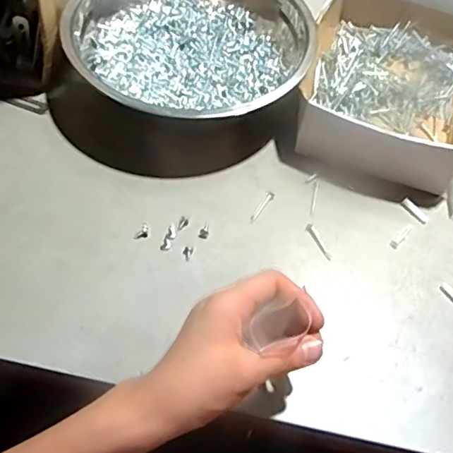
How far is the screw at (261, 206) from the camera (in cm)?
50.3
